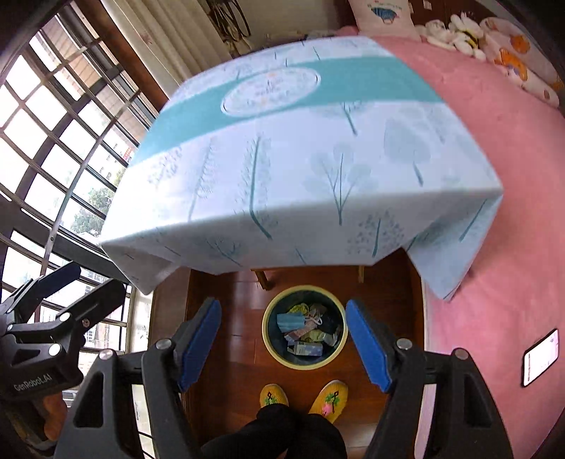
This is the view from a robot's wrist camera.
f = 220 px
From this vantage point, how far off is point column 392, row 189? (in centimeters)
I'd estimate 19.3 centimeters.
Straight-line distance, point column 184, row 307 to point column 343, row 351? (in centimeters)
It's about 68.7 centimeters.
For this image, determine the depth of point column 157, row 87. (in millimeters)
It's roughly 646 millimeters from the lens.
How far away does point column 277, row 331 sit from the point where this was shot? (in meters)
The depth is 0.651 meters.
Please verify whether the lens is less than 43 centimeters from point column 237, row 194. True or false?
True.
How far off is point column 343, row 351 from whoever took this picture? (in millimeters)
That's 717 millimeters.
